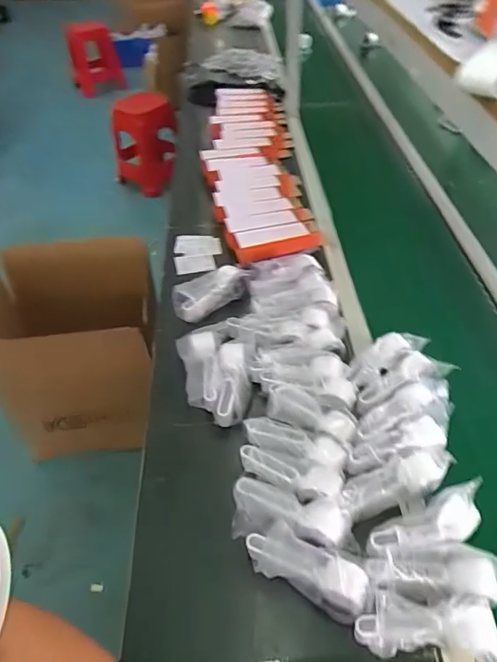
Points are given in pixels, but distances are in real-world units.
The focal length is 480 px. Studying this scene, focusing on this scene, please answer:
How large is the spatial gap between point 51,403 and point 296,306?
876 mm

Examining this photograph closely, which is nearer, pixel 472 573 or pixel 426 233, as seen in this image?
pixel 472 573

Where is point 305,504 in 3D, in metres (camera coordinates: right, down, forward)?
(0.082, 0.248, 0.693)

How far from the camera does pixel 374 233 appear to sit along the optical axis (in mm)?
1669

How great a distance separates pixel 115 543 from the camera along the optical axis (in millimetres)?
1469

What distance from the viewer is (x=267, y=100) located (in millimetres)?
1847

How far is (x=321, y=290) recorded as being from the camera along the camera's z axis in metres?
1.005

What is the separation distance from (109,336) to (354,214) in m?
0.927

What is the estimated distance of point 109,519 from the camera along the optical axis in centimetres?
150.8

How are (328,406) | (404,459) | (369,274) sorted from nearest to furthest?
(404,459), (328,406), (369,274)

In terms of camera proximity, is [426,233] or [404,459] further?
[426,233]

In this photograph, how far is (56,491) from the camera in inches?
60.10

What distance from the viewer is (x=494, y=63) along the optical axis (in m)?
0.482

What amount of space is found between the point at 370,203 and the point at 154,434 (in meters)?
1.139

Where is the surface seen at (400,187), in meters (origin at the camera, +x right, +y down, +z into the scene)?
(0.492, -0.465, 1.561)

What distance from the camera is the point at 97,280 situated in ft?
5.634

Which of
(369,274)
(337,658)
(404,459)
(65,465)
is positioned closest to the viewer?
(337,658)

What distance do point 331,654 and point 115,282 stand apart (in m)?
1.376

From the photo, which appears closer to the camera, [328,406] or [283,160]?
[328,406]

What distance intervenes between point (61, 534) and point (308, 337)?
1052mm

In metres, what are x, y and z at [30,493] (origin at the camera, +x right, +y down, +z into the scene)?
(-0.675, 0.504, 1.500)

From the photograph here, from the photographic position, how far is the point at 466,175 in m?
1.595

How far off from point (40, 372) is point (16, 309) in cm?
46.0
